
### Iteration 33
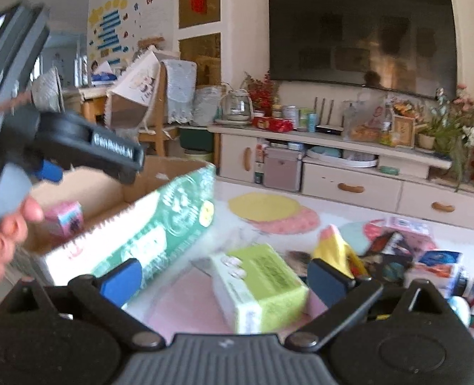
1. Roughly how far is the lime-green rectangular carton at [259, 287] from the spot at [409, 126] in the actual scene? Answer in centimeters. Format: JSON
{"value_cm": 130}
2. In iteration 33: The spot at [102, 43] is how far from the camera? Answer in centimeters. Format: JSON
{"value_cm": 204}
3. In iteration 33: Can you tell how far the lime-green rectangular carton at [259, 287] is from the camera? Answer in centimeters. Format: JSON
{"value_cm": 21}

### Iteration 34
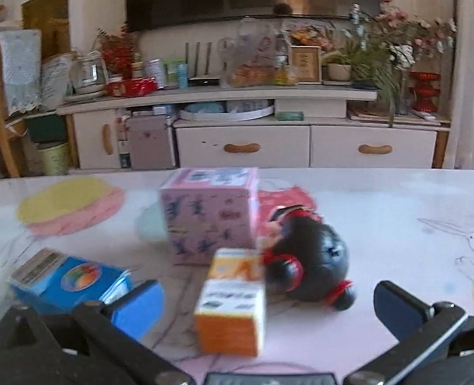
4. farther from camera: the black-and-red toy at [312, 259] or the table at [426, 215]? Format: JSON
{"value": "table"}
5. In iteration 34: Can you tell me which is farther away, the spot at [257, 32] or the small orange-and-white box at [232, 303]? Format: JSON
{"value": "spot at [257, 32]"}
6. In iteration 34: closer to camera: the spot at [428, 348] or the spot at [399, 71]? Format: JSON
{"value": "spot at [428, 348]"}
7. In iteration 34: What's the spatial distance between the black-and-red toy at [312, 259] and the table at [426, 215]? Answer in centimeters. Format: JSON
{"value_cm": 18}
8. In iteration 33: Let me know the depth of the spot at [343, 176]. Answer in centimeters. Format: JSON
{"value_cm": 119}
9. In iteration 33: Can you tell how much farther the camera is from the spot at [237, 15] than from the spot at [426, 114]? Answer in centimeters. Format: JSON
{"value_cm": 33}
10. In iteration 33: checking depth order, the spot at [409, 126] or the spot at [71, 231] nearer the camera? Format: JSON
{"value": "spot at [71, 231]"}
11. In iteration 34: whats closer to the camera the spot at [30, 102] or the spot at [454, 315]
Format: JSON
{"value": "spot at [454, 315]"}
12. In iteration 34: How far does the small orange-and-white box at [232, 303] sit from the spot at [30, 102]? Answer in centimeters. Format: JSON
{"value_cm": 158}
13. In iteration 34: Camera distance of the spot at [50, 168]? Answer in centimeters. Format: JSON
{"value_cm": 139}
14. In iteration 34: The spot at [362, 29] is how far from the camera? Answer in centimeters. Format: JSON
{"value_cm": 113}
